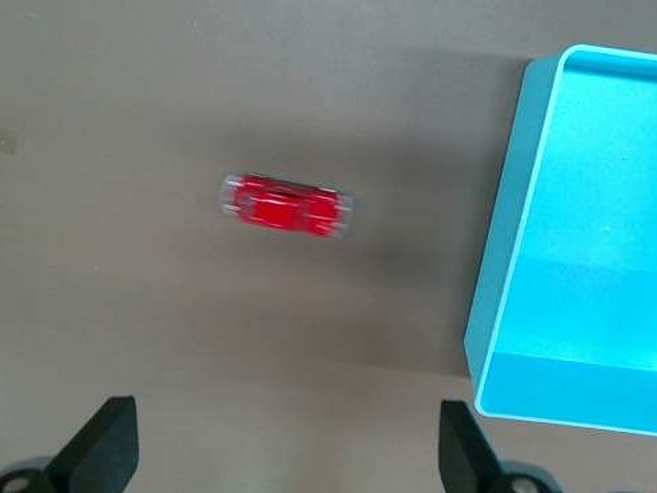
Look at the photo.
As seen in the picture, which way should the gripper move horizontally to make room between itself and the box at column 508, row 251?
left
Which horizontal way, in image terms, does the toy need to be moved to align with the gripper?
right
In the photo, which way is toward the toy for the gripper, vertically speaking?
up
